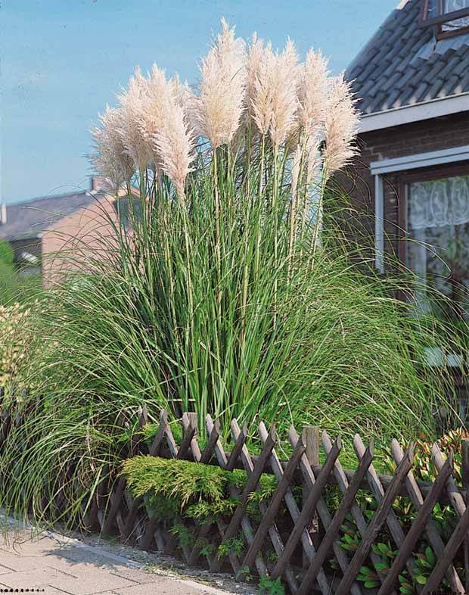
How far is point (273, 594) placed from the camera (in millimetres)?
3867

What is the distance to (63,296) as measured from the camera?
5.12m

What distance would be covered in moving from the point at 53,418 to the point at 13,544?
0.81 metres

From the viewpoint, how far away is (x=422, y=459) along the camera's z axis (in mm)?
3947

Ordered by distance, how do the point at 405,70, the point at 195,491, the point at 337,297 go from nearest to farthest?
1. the point at 195,491
2. the point at 337,297
3. the point at 405,70

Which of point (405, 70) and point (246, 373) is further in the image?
point (405, 70)

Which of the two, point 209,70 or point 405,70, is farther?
point 405,70

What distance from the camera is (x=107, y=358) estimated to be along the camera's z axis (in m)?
4.62

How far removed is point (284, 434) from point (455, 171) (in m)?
5.41

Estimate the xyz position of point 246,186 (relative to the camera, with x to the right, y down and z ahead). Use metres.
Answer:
(0.08, -0.73, 5.22)

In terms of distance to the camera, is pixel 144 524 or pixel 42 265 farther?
pixel 42 265

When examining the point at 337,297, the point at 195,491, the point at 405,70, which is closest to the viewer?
the point at 195,491

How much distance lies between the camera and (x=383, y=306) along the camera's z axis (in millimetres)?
5047

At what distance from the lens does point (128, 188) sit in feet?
18.1

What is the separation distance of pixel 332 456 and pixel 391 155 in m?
6.48

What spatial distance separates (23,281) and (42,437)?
1.72 meters

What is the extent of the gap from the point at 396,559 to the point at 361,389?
1531mm

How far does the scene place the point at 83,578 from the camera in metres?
4.10

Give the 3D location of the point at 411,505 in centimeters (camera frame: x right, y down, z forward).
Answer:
(80, 93, 359)

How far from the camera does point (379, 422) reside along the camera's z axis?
16.1 ft

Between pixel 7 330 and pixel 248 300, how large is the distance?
6.86 ft

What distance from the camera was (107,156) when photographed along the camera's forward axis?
5.48 m

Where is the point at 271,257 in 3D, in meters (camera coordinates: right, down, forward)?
(0.24, -0.26, 5.09)
